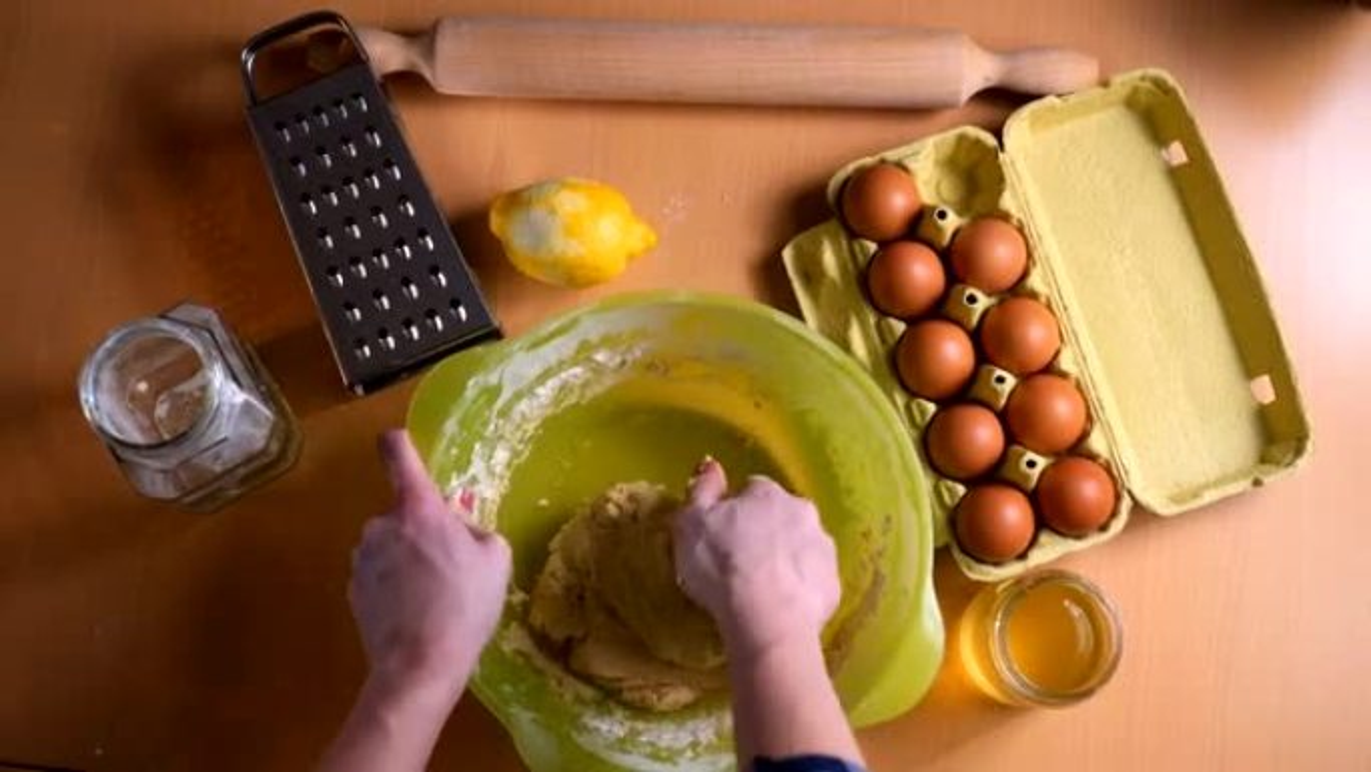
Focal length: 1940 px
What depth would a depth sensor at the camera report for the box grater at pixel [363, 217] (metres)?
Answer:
roughly 1.077 metres
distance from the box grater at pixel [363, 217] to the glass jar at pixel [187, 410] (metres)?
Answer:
roughly 0.146 metres
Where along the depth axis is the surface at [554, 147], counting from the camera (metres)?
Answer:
roughly 1.140 metres
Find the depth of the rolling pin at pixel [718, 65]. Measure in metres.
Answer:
roughly 1.119 metres
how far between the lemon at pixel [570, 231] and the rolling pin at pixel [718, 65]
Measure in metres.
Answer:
roughly 0.137 metres
